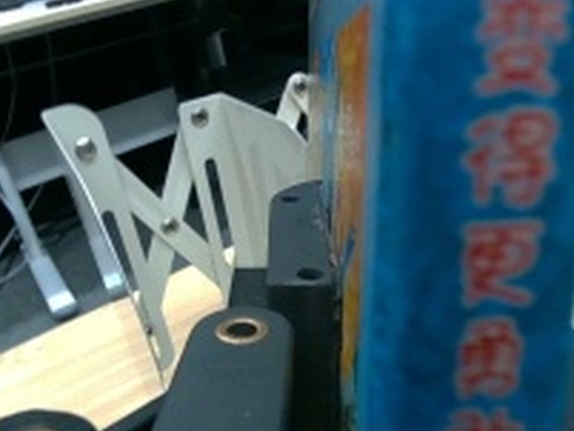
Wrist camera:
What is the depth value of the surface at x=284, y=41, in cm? 210.6cm.
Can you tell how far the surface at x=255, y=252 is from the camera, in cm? 35.1cm.
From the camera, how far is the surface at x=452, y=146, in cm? 4.1cm.
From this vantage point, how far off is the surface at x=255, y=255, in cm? 35.2cm.
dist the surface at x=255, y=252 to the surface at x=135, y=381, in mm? 110mm.
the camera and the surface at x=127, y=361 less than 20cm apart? No.
